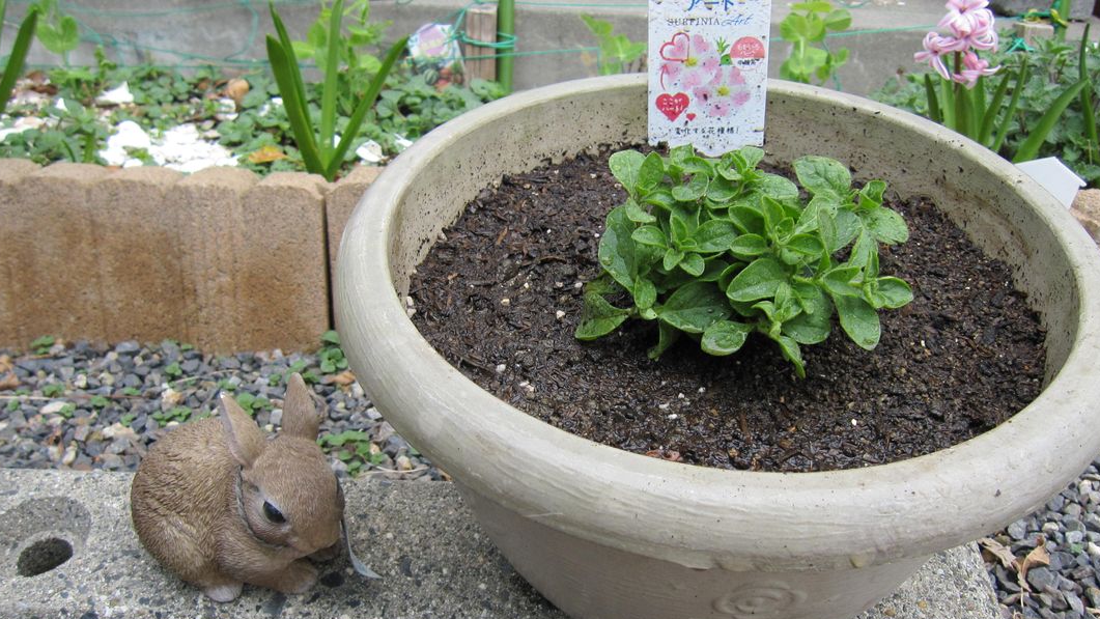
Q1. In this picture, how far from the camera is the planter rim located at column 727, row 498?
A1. 54.5 centimetres

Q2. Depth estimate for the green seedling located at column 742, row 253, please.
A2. 63.3 centimetres

